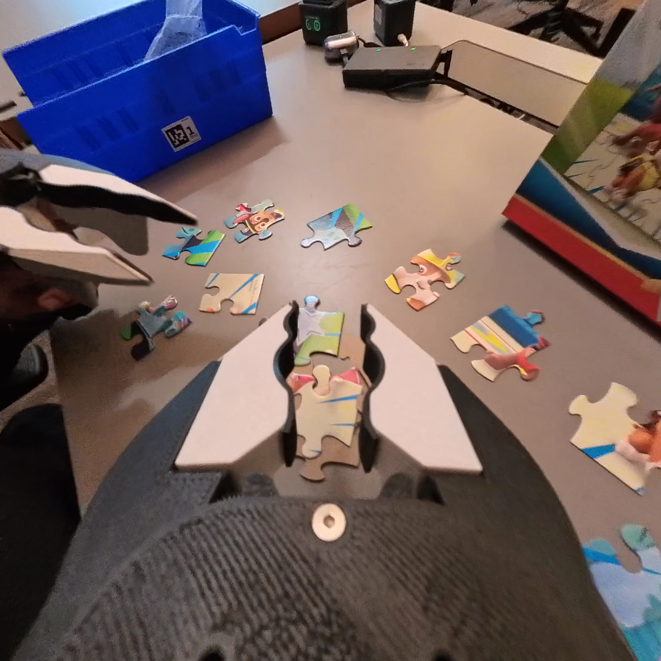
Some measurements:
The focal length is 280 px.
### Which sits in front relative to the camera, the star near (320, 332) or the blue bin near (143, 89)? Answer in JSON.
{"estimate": "star"}

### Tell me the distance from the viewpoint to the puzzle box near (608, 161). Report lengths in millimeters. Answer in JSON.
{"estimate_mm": 193}

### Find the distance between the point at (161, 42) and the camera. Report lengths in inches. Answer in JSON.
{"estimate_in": 11.1}

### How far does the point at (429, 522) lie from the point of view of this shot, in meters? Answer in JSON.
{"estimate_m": 0.050}

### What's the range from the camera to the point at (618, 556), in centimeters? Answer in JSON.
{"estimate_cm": 15.9}

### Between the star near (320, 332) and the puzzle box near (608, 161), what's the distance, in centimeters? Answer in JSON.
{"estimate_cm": 24.0}

